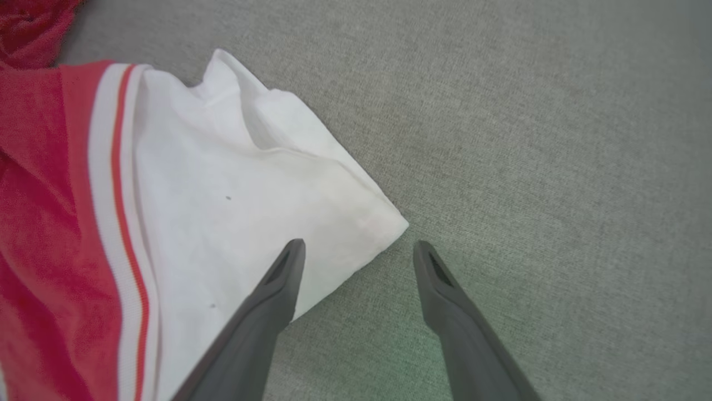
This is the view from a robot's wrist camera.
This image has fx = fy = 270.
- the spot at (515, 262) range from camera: 5.0 in
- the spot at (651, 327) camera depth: 5.0 in
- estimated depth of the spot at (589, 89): 6.0 in
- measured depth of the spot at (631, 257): 5.2 in
